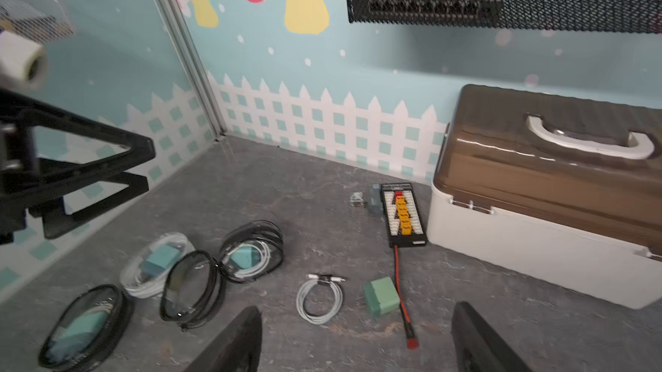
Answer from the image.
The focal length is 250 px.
How far does the hand need to go straight ahead to be even with the black connector board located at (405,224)? Round it. -> 0.32 m.
Estimate the left/right move needed to align the gripper with the black connector board. Round it. -> 0.09 m right.
